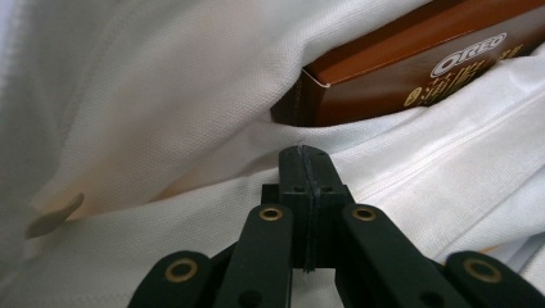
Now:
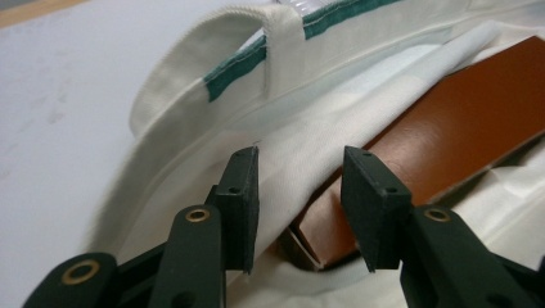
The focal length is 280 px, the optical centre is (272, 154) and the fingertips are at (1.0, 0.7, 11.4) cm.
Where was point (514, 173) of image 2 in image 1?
[521, 62]
